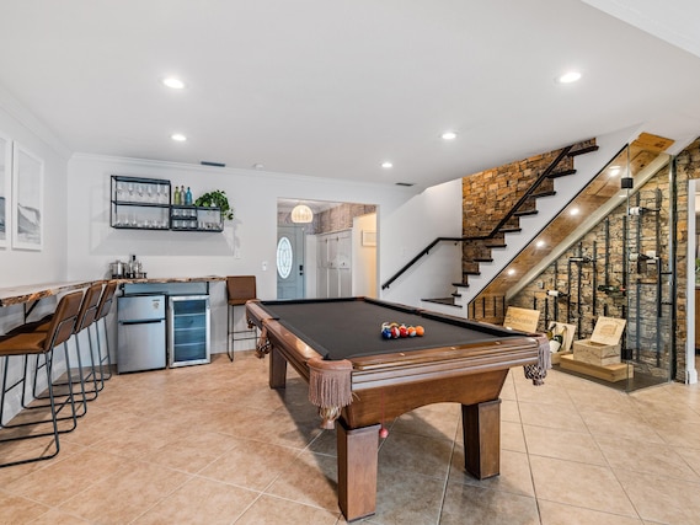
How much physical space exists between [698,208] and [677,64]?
17.3ft

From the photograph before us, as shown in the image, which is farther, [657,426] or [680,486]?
[657,426]

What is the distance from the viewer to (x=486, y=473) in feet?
6.99

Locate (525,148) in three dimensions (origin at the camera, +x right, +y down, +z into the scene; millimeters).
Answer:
(1925, -1250, 3986)

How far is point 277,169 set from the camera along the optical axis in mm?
5105

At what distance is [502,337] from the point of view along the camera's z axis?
6.97ft

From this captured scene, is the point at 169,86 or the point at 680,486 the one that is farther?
the point at 169,86

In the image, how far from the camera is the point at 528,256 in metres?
4.91

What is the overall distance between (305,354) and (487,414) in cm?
115

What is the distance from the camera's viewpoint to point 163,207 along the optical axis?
4692mm

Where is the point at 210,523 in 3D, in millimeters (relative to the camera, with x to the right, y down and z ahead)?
(-675, 1272, 1842)

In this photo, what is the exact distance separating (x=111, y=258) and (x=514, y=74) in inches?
188

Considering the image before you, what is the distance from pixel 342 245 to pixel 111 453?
5.70m

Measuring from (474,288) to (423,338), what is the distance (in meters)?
3.42

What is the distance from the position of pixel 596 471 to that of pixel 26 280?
462 centimetres

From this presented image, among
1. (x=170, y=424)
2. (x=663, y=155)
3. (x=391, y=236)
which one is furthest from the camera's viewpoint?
(x=391, y=236)

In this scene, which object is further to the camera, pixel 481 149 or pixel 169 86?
pixel 481 149

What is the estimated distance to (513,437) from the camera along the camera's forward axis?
266 centimetres

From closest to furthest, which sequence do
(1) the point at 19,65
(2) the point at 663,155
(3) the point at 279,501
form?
1. (3) the point at 279,501
2. (1) the point at 19,65
3. (2) the point at 663,155

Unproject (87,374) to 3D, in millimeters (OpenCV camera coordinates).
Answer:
(-2939, 1258, 4299)

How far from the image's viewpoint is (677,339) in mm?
3814

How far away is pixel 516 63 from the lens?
2.27 metres

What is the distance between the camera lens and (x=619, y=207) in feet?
12.7
